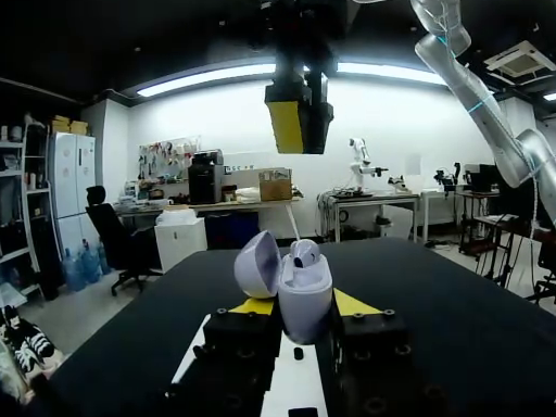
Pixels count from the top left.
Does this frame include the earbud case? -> yes
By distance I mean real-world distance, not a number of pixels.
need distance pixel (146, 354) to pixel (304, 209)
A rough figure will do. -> The distance is about 2.9 metres.
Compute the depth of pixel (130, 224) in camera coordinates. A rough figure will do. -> That's 3.2 metres.
